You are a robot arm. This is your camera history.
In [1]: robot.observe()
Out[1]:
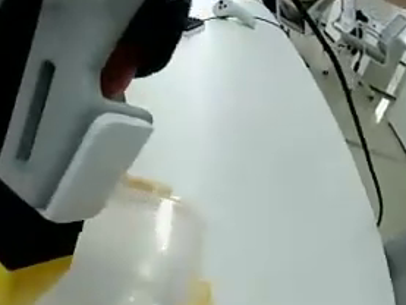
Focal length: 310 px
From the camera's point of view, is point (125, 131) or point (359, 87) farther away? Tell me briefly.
Looks like point (359, 87).
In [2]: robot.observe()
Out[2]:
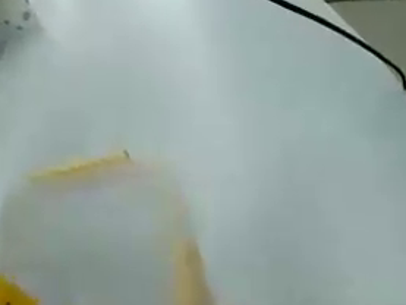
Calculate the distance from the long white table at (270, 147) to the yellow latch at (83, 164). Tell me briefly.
16.1 cm
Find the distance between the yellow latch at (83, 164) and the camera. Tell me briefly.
Depth: 26.1 cm.
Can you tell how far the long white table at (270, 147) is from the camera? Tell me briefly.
The long white table at (270, 147) sits about 24.1 cm away.
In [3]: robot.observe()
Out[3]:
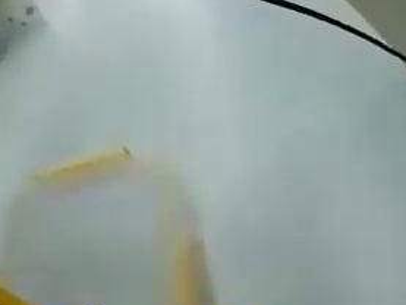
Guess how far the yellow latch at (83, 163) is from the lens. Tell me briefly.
Looks like 26.4 cm.
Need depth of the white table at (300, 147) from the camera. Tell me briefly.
Around 22.8 cm.
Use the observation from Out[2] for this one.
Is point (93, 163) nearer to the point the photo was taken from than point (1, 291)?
No.
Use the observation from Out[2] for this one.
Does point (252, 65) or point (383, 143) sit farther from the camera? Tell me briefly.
Point (252, 65) is the farther one.
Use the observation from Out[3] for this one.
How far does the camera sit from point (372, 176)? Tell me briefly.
20.2 cm.
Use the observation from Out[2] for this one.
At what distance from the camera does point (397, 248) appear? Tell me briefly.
I'd say 17.5 cm.
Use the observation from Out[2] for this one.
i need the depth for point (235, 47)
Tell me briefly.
It's roughly 32.5 cm from the lens.
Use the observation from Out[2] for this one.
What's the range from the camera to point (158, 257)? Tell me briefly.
It's 20.1 cm away.
